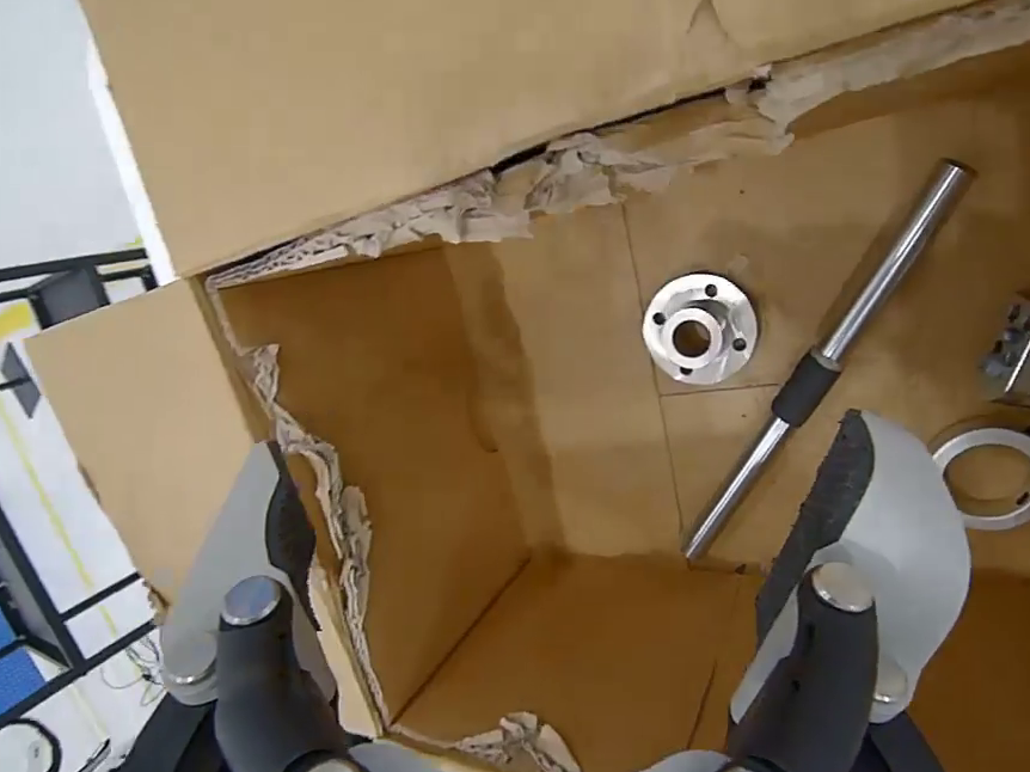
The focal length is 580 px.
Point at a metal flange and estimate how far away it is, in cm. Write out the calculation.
Pixel: (700, 328)
Opposite edges: (659, 288), (741, 370)
Size in pixels = √((741 - 659)² + (370 - 288)²) = 116 px
Actual size ≈ 5.7 cm
Distance from the camera = focal length · actual size / size in pixels = 580 · 5.7 / 116 = 28.5 cm
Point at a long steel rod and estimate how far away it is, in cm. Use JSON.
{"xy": [844, 343], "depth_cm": 25.0}
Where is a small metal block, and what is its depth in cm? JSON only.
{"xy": [1027, 343], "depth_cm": 20.9}
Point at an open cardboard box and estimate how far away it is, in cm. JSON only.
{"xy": [404, 17], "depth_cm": 13.7}
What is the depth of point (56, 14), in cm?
138.0
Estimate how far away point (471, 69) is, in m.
0.14
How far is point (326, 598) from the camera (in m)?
0.25
